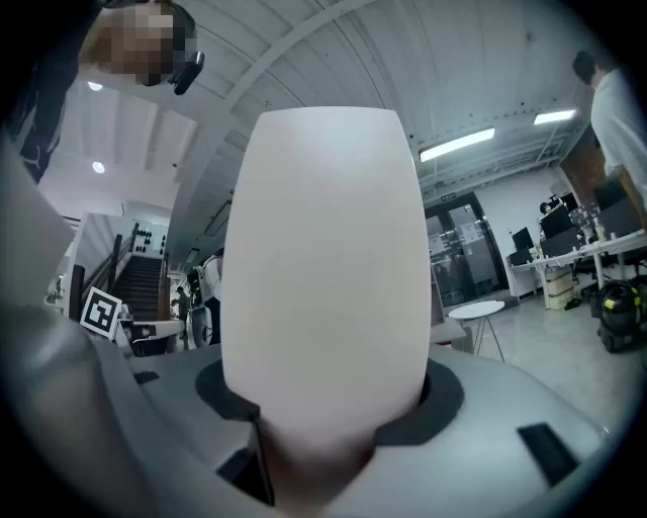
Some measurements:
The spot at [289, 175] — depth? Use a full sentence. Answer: Looking through the camera, the spot at [289, 175] is about 2.6 inches away.
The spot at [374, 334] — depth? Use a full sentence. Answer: Looking through the camera, the spot at [374, 334] is about 2.0 inches away.
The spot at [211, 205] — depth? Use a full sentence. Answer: Looking through the camera, the spot at [211, 205] is about 88.1 inches away.
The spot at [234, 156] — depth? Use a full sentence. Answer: Looking through the camera, the spot at [234, 156] is about 61.2 inches away.
